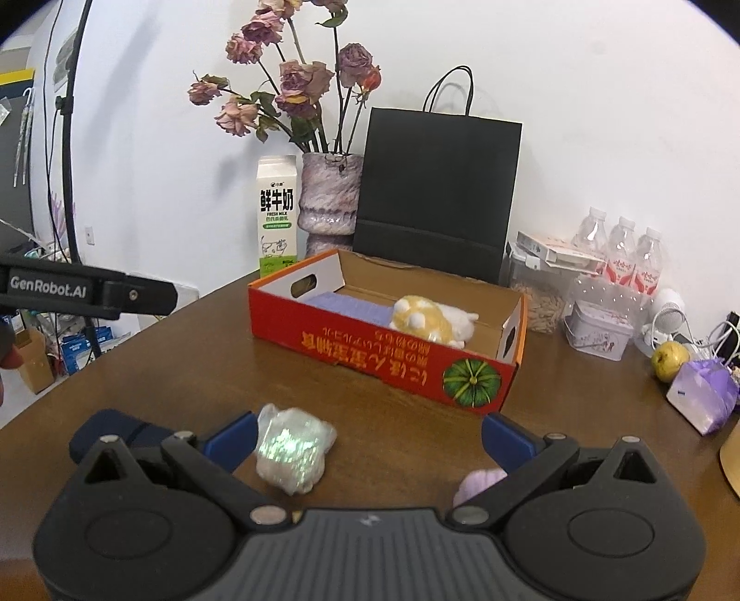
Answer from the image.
Say the depth of the red cardboard box located at [370, 351]. A rough figure will do.
Answer: Its depth is about 365 mm.
Say the depth of the yellow-and-white plush toy located at [428, 319]. A rough figure will do.
Answer: Its depth is about 379 mm.
Say the depth of the spot at [165, 319]. A rough figure will do.
Answer: Its depth is about 463 mm.
Say the depth of the spot at [489, 273]. A rough figure will do.
Answer: Its depth is about 512 mm.
Say the depth of the tin located at [596, 328]. A rough figure will do.
Answer: Its depth is about 460 mm.
Say the depth of the spot at [243, 60]. A rough figure will do.
Answer: Its depth is about 426 mm.
What's the range from the camera to the spot at [403, 463]? A rough figure will do.
Answer: I'd say 280 mm.
am i right that the spot at [597, 323] is further from camera than the spot at [92, 425]
Answer: Yes.
